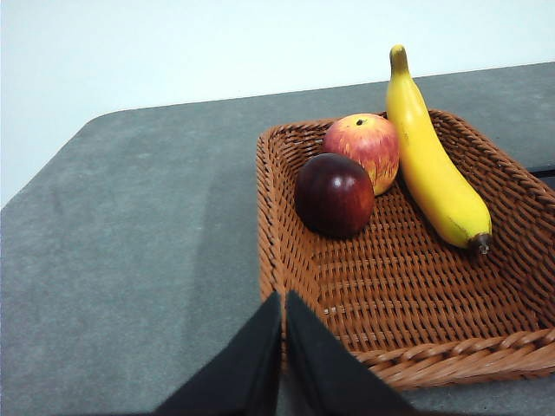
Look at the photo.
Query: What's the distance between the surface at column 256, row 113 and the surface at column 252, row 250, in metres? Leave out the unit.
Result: 0.347
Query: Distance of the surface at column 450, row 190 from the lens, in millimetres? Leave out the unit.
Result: 296
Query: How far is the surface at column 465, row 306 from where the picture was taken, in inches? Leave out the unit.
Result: 10.0
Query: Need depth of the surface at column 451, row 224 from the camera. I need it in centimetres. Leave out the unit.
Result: 27.9
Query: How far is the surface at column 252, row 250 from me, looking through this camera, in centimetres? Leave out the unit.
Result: 32.8
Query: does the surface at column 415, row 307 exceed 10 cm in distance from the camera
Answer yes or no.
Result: Yes.
